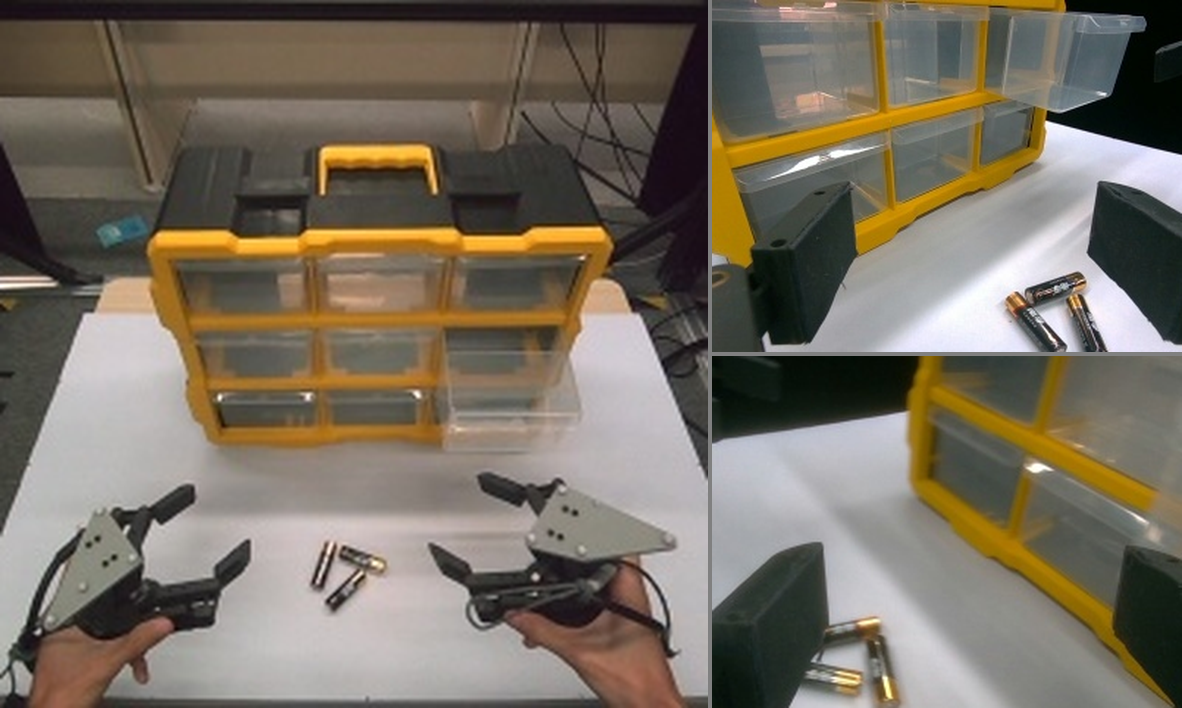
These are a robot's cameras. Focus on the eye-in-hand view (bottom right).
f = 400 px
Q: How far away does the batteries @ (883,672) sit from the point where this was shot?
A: 9.4 in
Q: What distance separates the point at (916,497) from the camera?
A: 16.9 in
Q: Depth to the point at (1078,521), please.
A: 11.5 in
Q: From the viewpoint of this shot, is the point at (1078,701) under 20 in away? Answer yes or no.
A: yes
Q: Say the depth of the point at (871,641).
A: 10.1 in
